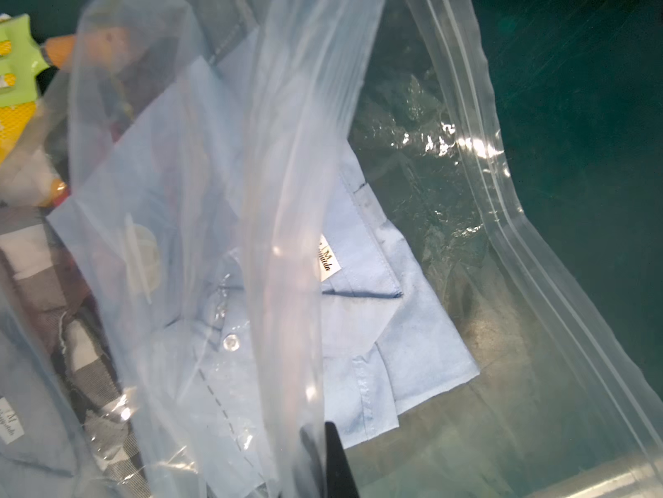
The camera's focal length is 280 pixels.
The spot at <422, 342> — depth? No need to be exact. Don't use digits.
Twenty-one centimetres
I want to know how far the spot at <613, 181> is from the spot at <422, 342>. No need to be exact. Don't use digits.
Eighteen centimetres
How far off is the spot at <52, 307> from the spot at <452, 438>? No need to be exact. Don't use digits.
Thirty-six centimetres
